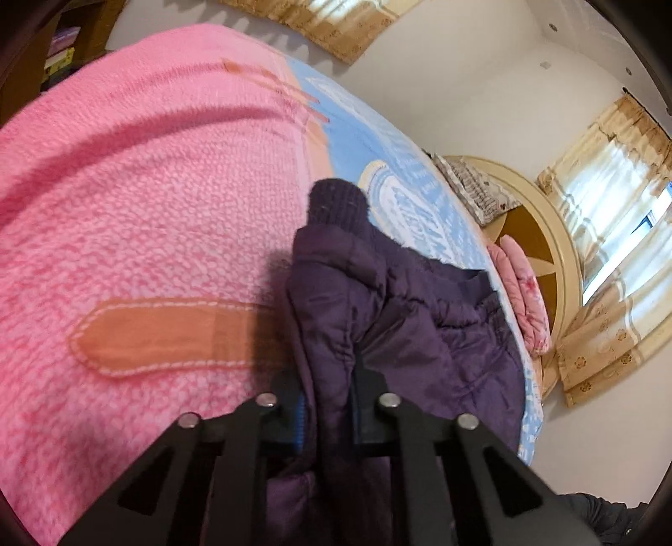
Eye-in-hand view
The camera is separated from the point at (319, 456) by 8.6 cm.
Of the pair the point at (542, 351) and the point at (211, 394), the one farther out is the point at (542, 351).
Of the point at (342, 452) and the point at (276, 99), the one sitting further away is the point at (276, 99).
